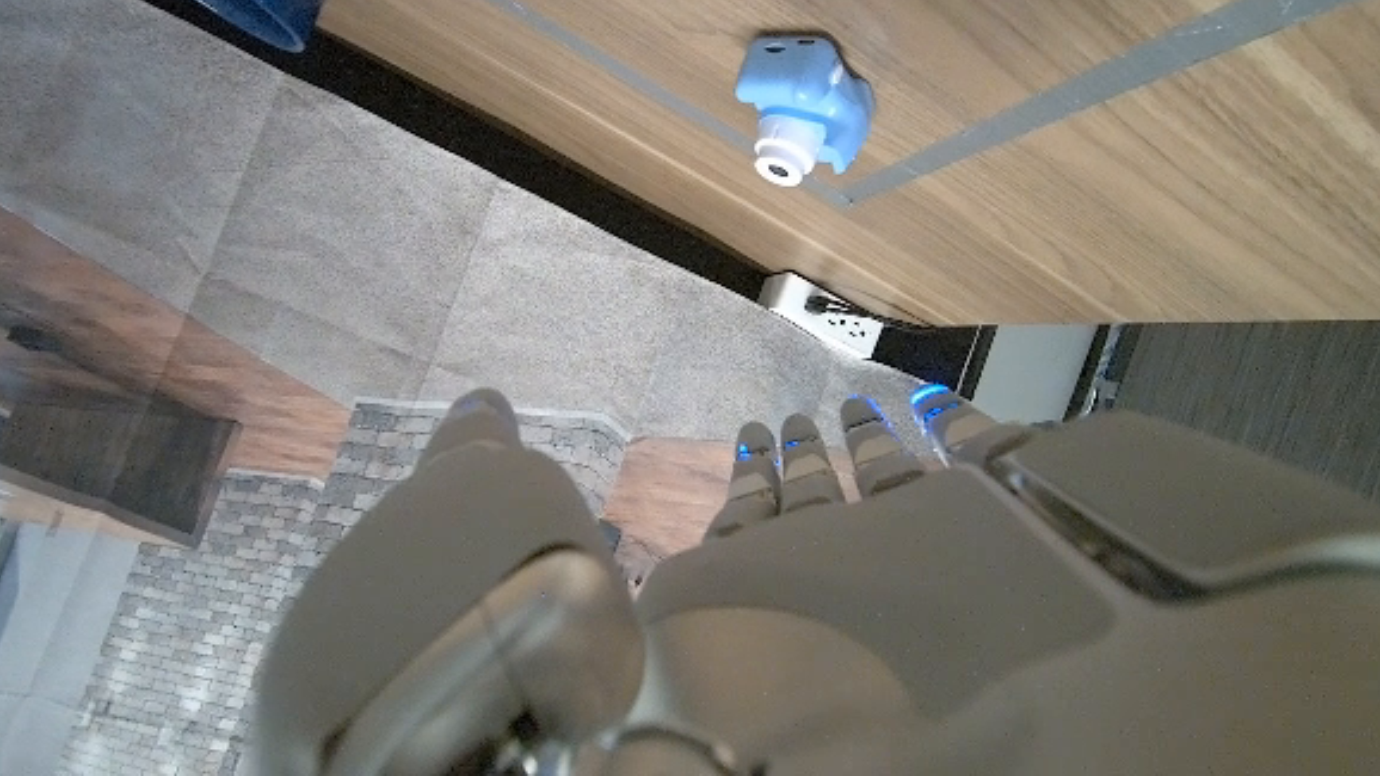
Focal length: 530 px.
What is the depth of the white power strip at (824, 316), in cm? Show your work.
True span ≈ 14.6 cm
Endpoints: (765, 286), (874, 341)
Span in the image = √((874 − 765)² + (341 − 286)²) = 122 px
Distance from the camera = focal length × true span / span in the image = 530 × 14.6 / 122 = 63.4 cm
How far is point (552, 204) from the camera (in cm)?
56.1
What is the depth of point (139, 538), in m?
0.508
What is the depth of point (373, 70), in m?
0.565
